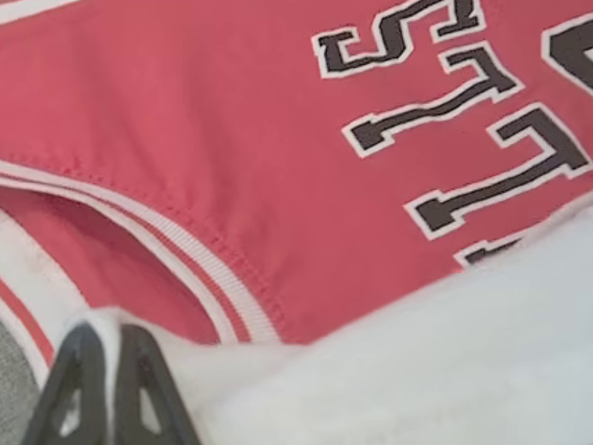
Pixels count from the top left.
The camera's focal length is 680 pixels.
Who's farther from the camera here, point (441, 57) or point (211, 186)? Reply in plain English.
Point (441, 57) is the more distant one.
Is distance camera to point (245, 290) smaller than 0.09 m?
no
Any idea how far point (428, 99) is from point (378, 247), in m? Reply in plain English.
~0.062 m
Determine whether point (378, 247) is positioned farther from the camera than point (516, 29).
no
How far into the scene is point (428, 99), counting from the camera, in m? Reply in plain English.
Roughly 0.239 m from the viewpoint.
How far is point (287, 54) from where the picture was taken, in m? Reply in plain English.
Depth: 0.242 m.
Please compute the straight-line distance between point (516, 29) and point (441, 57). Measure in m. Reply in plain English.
Close to 0.032 m.
